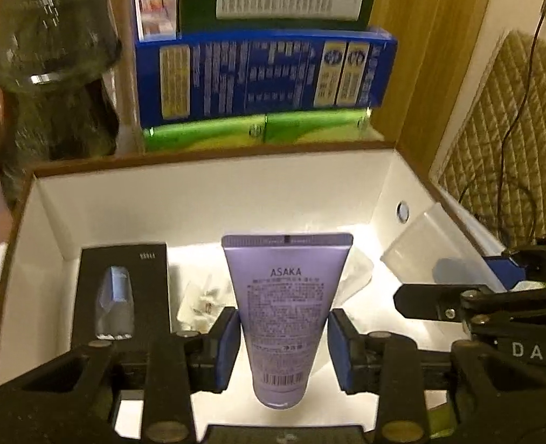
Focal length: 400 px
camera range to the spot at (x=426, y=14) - 27 inches.
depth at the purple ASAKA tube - 5 inches.
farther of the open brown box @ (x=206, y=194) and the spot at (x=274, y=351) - The open brown box @ (x=206, y=194).
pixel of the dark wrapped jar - (x=52, y=64)
